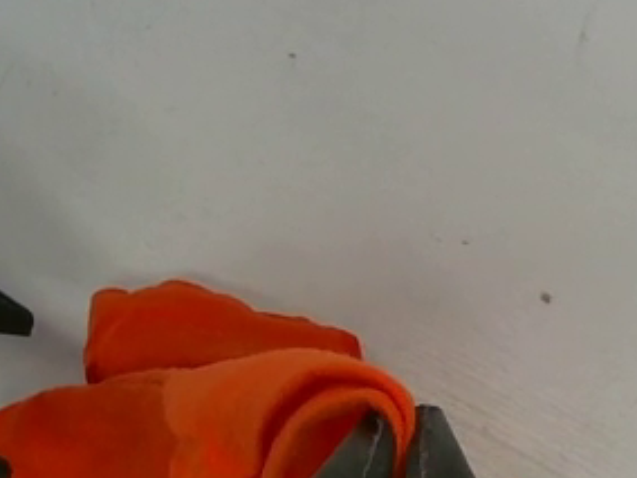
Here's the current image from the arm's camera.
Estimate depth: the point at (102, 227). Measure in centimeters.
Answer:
About 52.9 centimeters
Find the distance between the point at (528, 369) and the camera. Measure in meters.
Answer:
About 0.476 meters
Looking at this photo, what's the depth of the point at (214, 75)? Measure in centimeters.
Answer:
About 54.6 centimeters
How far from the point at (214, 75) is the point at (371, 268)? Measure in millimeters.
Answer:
About 151 millimeters
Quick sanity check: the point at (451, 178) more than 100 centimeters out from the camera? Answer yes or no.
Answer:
No
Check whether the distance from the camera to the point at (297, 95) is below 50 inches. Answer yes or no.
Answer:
Yes
